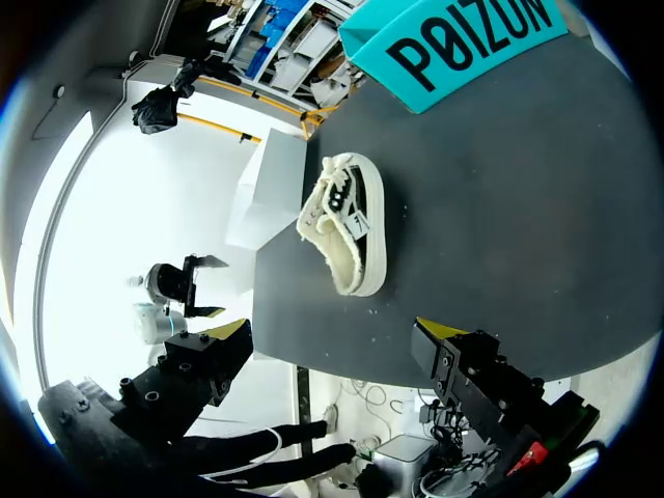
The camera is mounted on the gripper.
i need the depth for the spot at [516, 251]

16.6 cm.

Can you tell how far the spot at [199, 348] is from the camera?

6.4 cm.

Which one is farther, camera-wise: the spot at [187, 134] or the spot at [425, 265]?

The spot at [187, 134].

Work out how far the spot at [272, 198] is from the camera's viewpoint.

55.2 cm.

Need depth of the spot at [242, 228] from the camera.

66.0 cm.

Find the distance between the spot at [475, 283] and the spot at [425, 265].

7.3 cm.

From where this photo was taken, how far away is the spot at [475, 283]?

20.0 cm.

